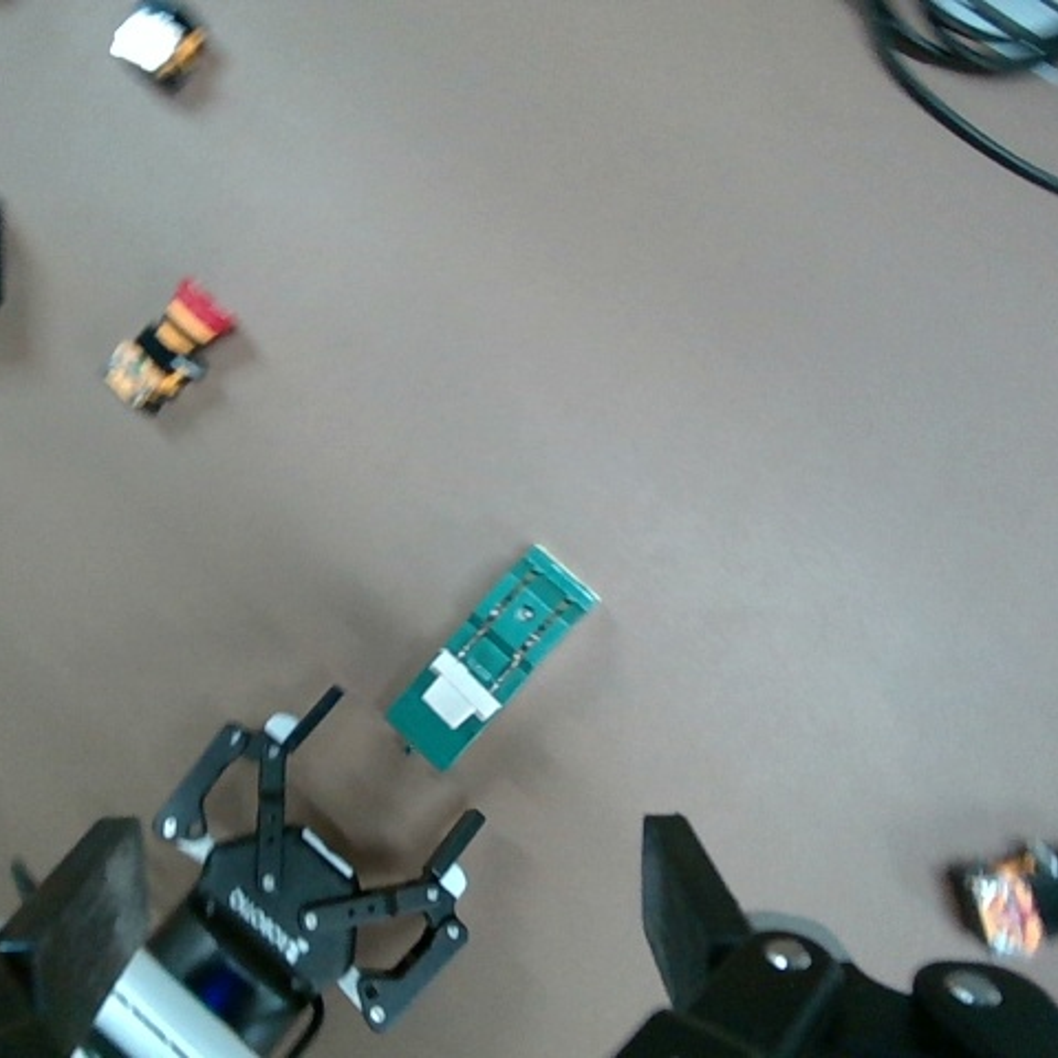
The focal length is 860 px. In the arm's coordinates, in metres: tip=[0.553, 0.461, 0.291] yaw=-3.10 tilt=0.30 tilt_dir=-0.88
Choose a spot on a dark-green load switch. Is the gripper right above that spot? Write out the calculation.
Dark-green load switch: pixel (536, 605)
Going straight down, the gripper lands at: (525, 709)
Offset right in the picture ≈ 0.010 m
Offset up in the picture ≈ 0.054 m
Picture right, in the arm's axes = (cos(yaw), sin(yaw)) = (cos(-3.10), sin(-3.10)) = (-0.999, -0.042)
Picture up, in the arm's axes = (-sin(yaw), cos(yaw)) = (0.042, -0.999)
Move = offset right × picture right + offset up × picture up = 0.010 × (-0.999, -0.042) + 0.054 × (0.042, -0.999) = (-0.008, -0.054) m
Target = tip + move = (0.553, 0.461) + (-0.008, -0.054) = (0.545, 0.407) m
Length of the move = √((-0.008)² + (-0.054)²) = 0.055 m
Lined up (within 0.02 m)? 0.055 ≥ 0.02, so no
